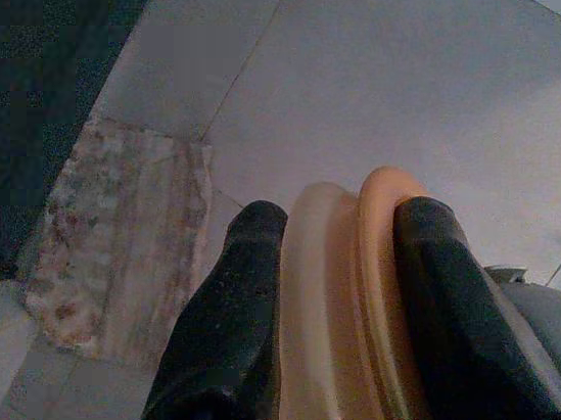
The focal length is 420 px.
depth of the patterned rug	722 millimeters
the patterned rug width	284 millimeters
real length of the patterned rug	415 millimeters
